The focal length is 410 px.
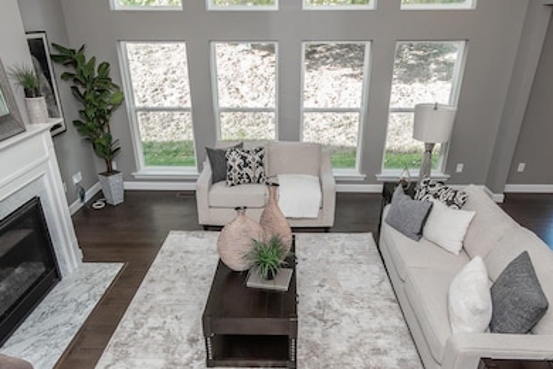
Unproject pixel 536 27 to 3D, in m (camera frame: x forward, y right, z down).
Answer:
(4.56, 2.80, -1.67)

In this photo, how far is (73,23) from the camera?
4959 mm

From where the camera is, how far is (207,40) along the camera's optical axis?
4.98 m

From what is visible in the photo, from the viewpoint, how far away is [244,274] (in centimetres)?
295

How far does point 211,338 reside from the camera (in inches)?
106

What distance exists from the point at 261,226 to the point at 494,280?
64.9 inches

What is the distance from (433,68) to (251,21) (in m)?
2.26

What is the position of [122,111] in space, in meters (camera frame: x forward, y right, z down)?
(5.34, -1.98, -0.93)

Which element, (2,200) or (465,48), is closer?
(2,200)

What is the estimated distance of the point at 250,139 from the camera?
5362mm

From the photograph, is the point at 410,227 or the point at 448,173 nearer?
the point at 410,227

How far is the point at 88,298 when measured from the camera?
3394 millimetres

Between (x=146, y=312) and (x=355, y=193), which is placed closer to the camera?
(x=146, y=312)

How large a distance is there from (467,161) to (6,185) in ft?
16.7

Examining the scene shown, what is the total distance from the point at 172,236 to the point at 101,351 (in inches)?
65.4

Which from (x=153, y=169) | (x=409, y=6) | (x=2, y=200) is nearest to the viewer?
(x=2, y=200)

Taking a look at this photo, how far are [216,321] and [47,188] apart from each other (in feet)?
6.81

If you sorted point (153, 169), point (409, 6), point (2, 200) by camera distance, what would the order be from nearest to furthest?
point (2, 200) → point (409, 6) → point (153, 169)

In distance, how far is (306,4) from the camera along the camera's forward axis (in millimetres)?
4873

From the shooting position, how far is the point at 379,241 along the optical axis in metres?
4.10

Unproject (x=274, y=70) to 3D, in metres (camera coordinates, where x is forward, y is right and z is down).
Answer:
(5.16, -0.03, -1.39)

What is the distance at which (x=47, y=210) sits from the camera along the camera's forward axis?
354 cm

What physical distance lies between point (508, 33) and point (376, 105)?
5.38 feet
